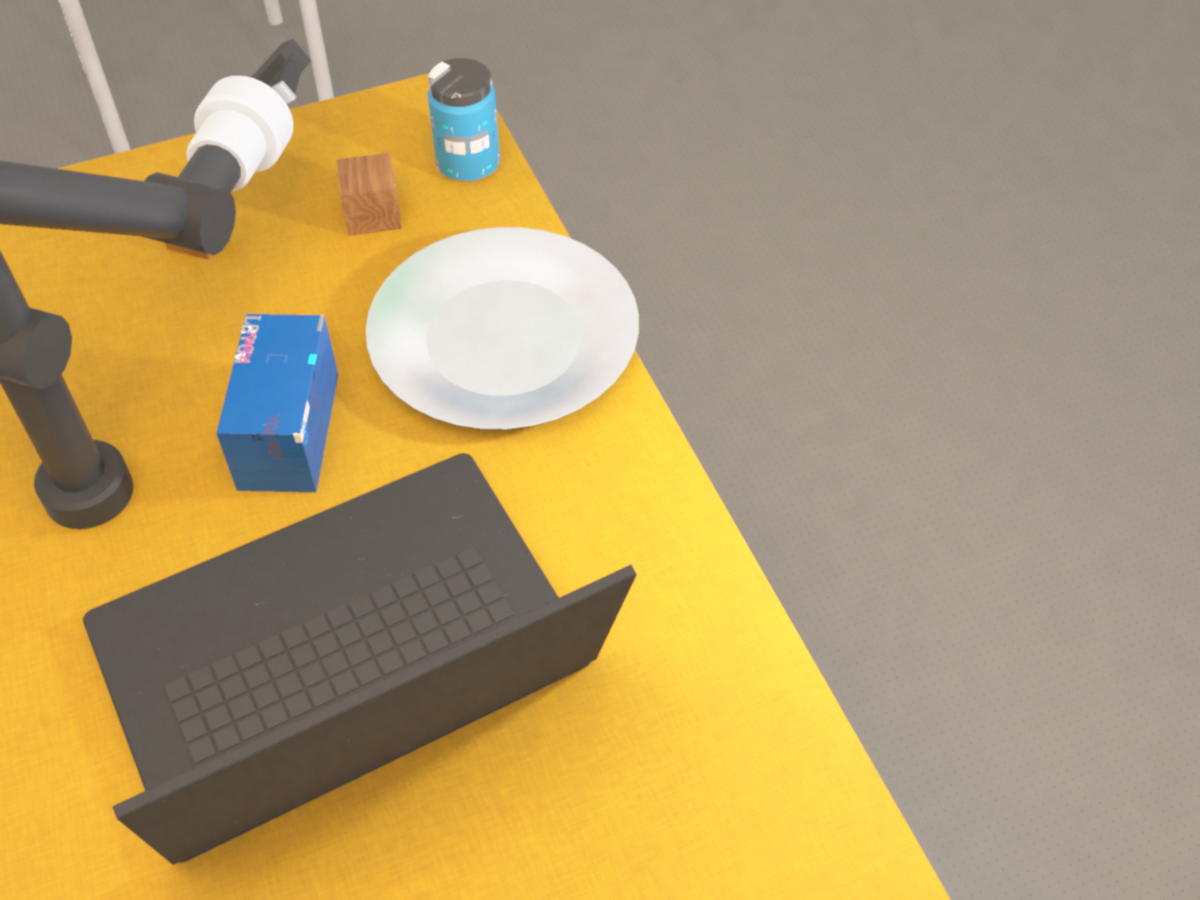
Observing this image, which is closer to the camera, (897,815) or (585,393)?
(897,815)

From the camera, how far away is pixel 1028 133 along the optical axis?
8.668 ft

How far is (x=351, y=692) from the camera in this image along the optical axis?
106.1 centimetres

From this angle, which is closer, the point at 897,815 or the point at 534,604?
the point at 897,815

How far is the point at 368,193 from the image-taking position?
1344 mm

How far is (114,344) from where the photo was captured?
4.248 feet

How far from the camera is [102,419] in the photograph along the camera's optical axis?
124.0 centimetres

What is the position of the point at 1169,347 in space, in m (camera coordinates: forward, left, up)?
(2.311, -0.947, 0.170)

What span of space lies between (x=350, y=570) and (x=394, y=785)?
0.616 feet

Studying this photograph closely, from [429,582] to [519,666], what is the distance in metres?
0.181

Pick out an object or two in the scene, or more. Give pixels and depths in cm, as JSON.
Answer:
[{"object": "plate", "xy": [502, 328], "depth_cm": 130.0}, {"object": "block", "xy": [368, 194], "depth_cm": 134.5}]

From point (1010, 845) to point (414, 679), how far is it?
120.1cm

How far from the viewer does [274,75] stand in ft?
4.258

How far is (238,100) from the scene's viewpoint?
3.977 feet

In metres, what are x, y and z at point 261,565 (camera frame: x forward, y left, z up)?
(1.132, 0.276, -0.094)

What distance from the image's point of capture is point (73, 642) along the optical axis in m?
1.102

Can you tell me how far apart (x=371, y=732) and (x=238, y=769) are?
0.362 ft

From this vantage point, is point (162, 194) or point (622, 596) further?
point (162, 194)
